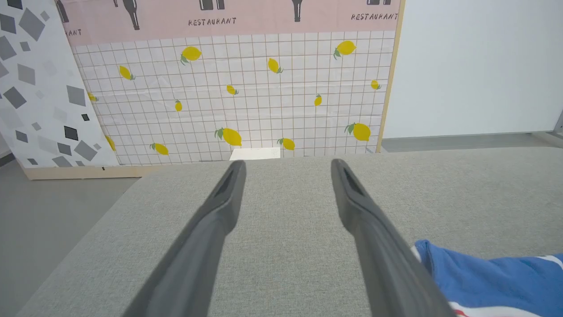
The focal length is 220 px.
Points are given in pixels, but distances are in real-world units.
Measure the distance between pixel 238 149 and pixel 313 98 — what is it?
0.386 meters

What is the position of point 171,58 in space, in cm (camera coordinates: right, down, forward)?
(-40.1, -36.6, 77.6)

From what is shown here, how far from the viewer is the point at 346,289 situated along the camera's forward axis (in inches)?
9.07

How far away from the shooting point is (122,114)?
876 mm

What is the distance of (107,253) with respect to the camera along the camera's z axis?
11.50 inches

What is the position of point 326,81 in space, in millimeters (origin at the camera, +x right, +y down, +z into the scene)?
(172, -293, 829)

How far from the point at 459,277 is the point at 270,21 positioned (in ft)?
2.644

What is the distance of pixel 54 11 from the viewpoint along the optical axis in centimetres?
67.6

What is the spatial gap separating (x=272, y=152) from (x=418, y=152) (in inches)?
22.37

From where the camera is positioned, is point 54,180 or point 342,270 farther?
point 54,180

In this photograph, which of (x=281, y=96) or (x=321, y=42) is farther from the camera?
(x=281, y=96)

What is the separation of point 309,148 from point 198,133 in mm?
480

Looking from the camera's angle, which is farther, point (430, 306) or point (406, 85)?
point (406, 85)

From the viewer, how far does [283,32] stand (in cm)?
74.5

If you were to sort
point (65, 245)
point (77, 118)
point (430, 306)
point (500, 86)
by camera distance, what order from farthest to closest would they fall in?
point (500, 86) > point (77, 118) > point (65, 245) > point (430, 306)

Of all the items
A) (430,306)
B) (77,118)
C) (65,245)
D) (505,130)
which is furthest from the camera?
(505,130)

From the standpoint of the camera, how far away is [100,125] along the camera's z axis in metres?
0.894

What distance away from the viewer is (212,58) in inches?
30.75

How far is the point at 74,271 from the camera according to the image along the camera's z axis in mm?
274

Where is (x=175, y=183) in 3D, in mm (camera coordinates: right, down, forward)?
(-208, 48, 426)

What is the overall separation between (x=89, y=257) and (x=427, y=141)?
4.427 ft

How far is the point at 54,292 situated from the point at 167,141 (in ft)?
2.512

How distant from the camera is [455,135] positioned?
1133mm
